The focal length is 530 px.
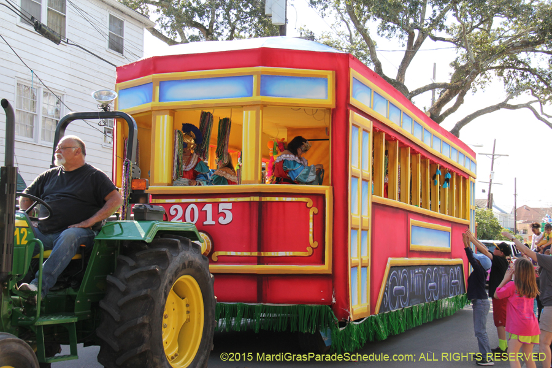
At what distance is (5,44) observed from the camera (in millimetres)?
13086

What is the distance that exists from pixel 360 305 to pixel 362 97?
97.1 inches

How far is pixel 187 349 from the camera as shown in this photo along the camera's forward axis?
4270 mm

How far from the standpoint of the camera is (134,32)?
1734 centimetres

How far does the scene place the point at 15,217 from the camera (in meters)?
3.02

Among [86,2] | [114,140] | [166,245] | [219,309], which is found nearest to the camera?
[166,245]

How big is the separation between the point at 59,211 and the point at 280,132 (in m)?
5.69

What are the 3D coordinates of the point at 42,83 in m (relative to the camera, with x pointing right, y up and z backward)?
(-6.08, 2.61, -13.90)

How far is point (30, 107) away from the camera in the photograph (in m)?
13.6

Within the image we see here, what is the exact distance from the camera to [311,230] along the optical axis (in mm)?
5840

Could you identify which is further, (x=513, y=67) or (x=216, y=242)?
(x=513, y=67)

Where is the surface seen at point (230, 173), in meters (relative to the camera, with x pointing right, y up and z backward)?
(-0.57, 0.13, -6.79)

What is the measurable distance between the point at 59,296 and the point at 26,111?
1114 centimetres

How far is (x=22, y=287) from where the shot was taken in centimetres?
319

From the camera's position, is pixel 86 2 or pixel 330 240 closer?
pixel 330 240

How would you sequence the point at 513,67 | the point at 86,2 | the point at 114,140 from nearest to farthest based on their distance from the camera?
1. the point at 114,140
2. the point at 86,2
3. the point at 513,67

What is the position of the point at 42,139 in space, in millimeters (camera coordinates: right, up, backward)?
(-6090, 1157, -13891)

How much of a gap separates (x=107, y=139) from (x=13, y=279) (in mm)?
13493

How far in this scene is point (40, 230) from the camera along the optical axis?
3791mm

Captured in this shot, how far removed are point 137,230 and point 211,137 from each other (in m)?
5.08

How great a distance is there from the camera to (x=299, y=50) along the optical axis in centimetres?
607

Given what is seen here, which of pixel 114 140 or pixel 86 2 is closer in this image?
pixel 114 140

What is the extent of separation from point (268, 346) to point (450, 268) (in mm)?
5127
